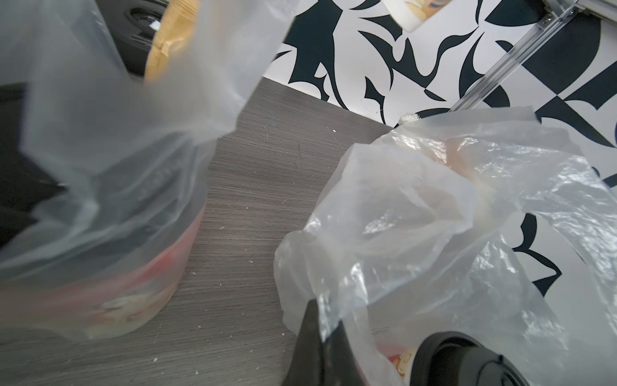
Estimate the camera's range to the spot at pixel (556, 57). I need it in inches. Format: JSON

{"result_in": 20.8}

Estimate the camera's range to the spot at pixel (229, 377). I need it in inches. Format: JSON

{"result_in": 8.6}

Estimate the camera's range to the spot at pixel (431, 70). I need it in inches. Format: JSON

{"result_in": 24.1}

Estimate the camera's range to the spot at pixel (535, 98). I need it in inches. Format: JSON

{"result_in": 22.0}

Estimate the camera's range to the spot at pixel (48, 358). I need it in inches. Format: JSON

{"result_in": 7.0}

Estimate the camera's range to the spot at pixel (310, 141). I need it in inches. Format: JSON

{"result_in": 18.5}

